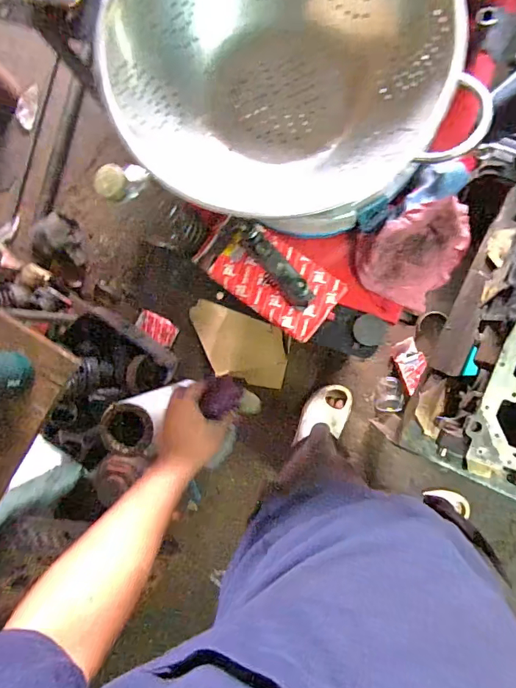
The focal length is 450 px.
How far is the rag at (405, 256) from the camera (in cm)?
56.8
